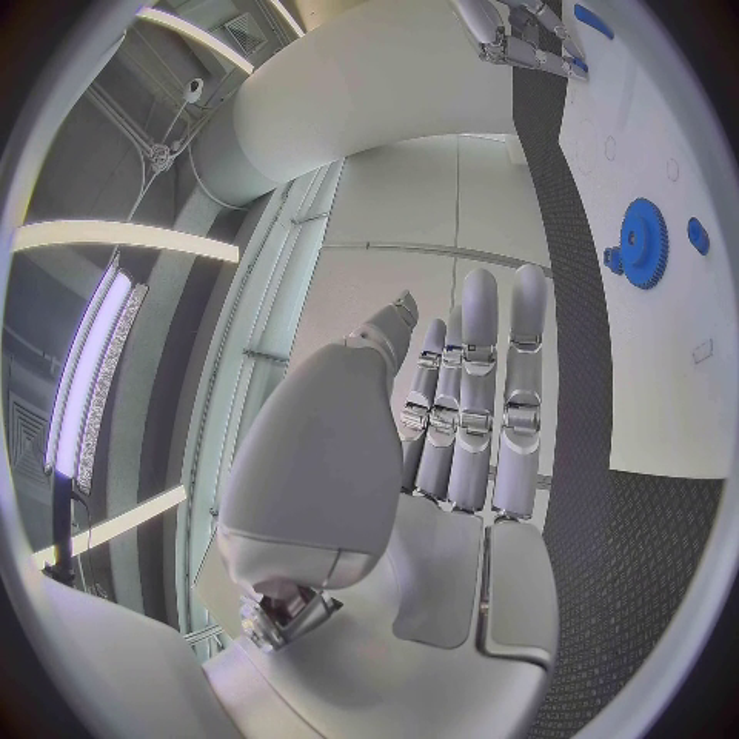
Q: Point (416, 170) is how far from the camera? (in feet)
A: 3.9 ft
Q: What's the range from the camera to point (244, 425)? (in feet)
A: 5.9 ft
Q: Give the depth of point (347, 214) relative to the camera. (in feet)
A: 4.4 ft
